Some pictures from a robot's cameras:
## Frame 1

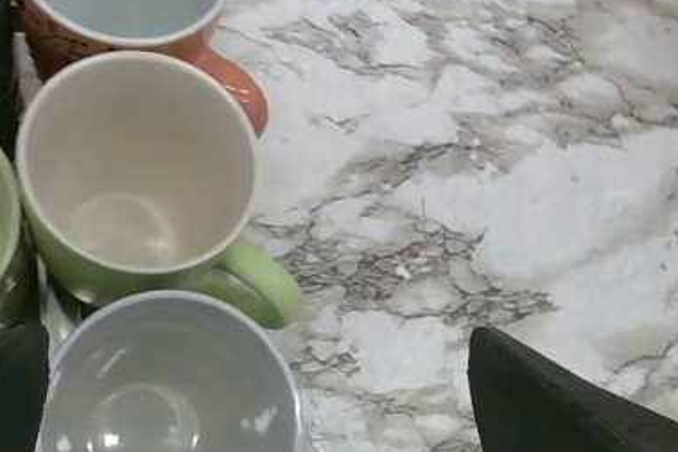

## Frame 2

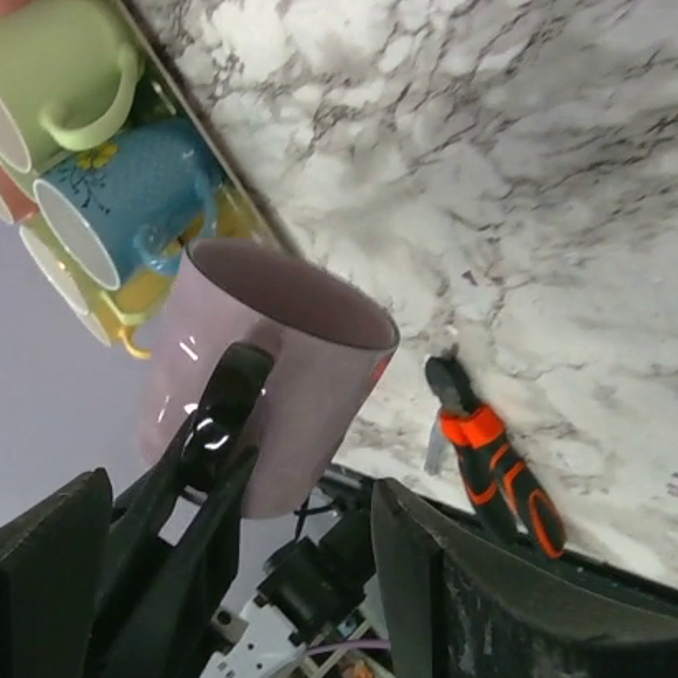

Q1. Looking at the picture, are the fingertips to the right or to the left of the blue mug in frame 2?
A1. right

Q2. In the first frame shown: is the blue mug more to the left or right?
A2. left

